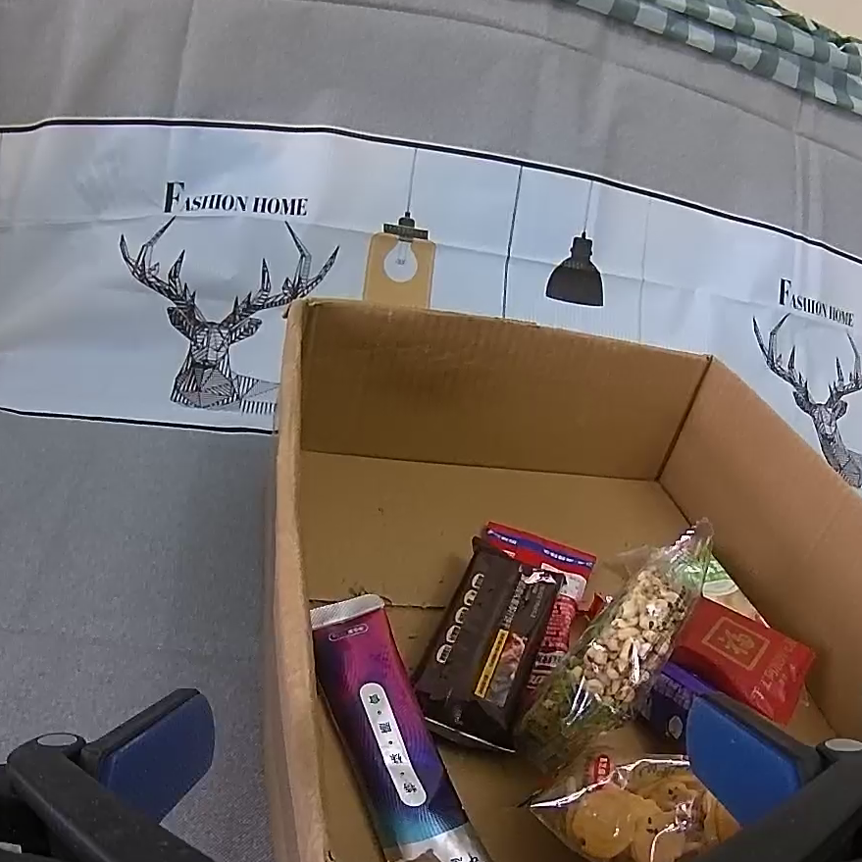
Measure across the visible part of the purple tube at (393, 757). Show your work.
Physical size ~ 3.3 cm
Edges: (355, 774), (432, 741)
Apparent size = sqrt((432 - 355)**2 + (774 - 741)**2) = 84 px
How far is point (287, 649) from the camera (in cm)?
19.3
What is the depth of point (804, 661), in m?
0.321
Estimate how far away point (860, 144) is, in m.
0.686
